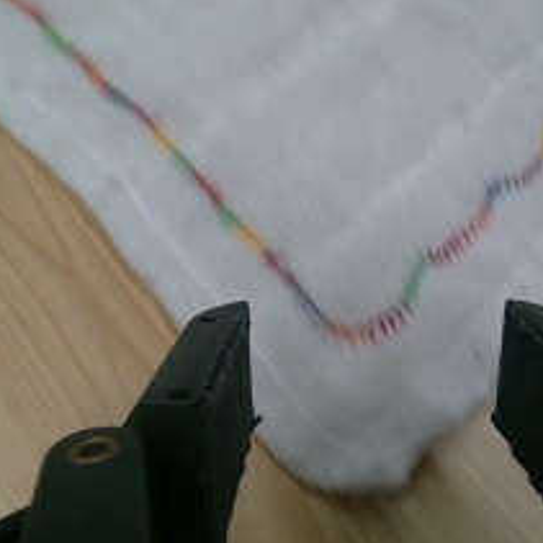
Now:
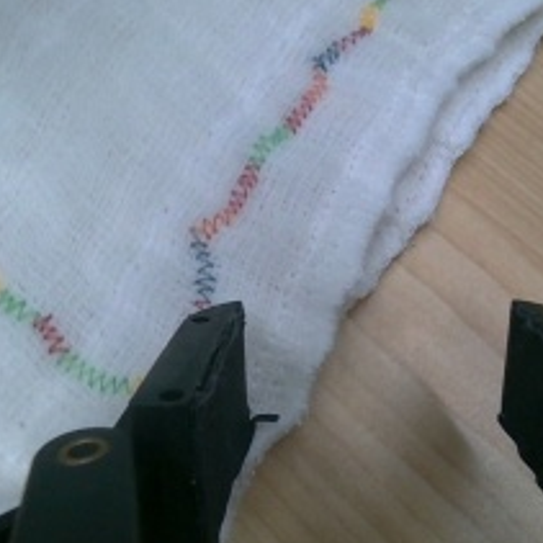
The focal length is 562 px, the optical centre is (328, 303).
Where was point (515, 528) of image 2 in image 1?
out of view
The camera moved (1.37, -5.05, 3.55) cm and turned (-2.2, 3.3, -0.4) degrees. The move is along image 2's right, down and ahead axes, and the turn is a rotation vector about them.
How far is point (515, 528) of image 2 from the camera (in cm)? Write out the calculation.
In image 1: out of view, so can't triangulate
Estimated depth: about 11.2 cm
